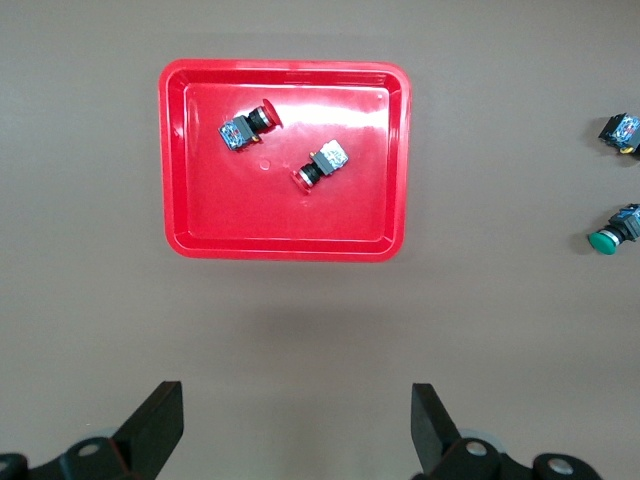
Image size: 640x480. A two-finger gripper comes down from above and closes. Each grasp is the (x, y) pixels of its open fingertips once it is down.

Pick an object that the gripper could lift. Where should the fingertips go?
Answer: [[241, 109], [264, 148]]

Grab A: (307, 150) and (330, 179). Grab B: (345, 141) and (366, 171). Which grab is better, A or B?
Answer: A

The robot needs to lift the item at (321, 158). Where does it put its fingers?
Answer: [[306, 147], [329, 183]]

